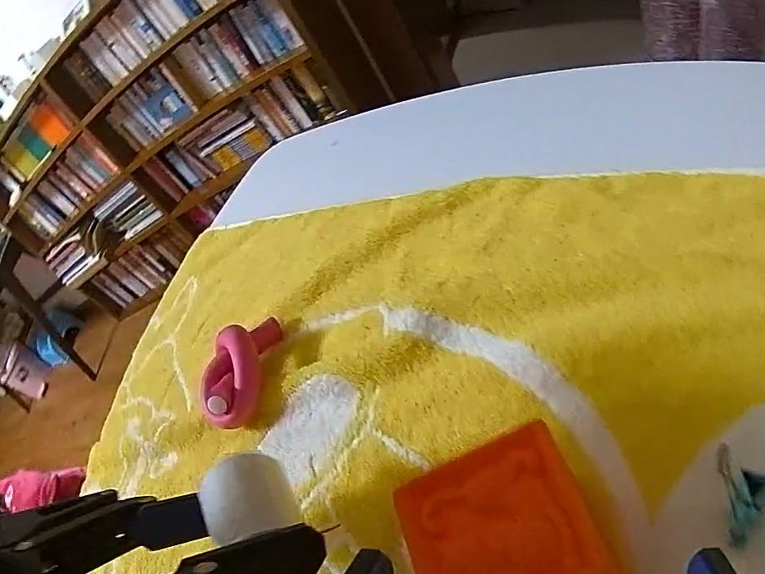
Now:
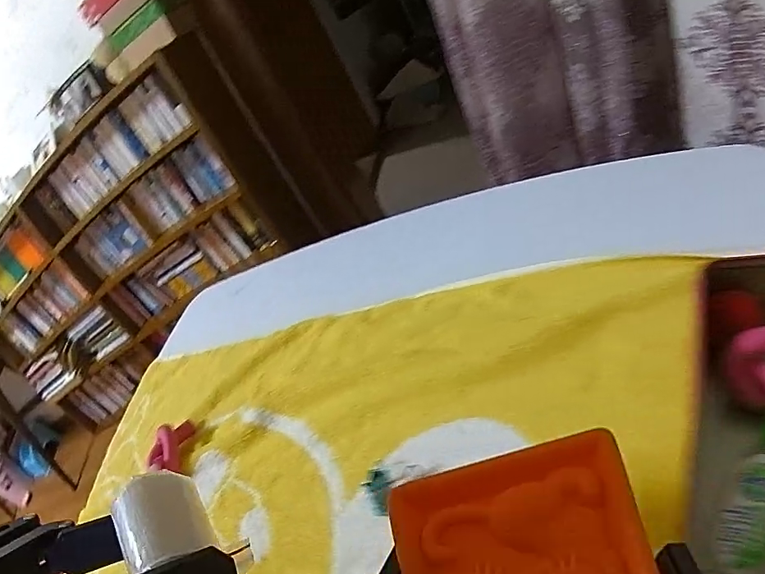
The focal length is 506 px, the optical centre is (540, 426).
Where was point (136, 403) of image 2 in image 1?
[178, 288]
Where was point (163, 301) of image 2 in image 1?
[205, 174]
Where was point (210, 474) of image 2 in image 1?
[321, 413]
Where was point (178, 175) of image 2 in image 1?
[235, 34]
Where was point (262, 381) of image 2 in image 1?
[410, 263]
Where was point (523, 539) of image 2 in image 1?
moved
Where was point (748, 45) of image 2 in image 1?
out of view
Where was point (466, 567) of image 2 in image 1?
moved
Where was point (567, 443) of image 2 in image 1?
moved
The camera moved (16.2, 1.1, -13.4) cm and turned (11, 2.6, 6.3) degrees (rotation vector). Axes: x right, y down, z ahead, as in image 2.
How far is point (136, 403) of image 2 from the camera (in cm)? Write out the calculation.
Same point in image 1: (178, 288)
Lens distortion: too large to triangulate
Depth by eye: about 47.9 cm
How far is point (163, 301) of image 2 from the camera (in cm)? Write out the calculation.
Same point in image 1: (205, 174)
Lens distortion: too large to triangulate
Depth by eye: about 138.4 cm
